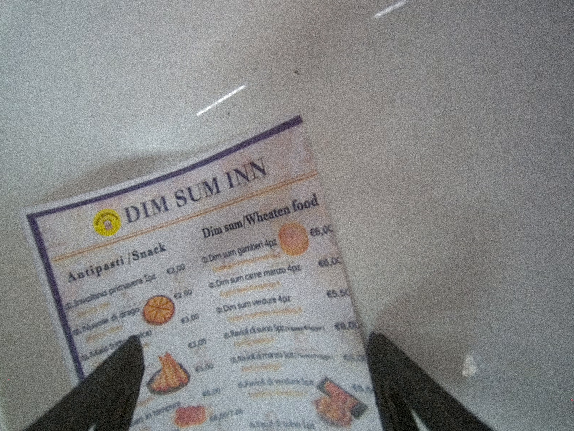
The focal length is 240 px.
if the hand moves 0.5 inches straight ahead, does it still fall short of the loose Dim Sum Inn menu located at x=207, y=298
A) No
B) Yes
B) Yes
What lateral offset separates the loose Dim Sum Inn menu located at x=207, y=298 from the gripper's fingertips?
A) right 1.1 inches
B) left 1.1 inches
B) left 1.1 inches
